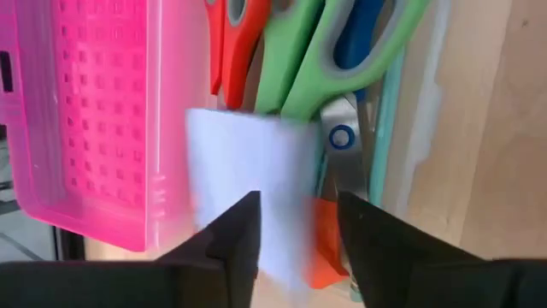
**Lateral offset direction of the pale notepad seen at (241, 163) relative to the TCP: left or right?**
left

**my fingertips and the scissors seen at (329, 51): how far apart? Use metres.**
0.059

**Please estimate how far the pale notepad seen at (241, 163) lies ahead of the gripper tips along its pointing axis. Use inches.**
0.8

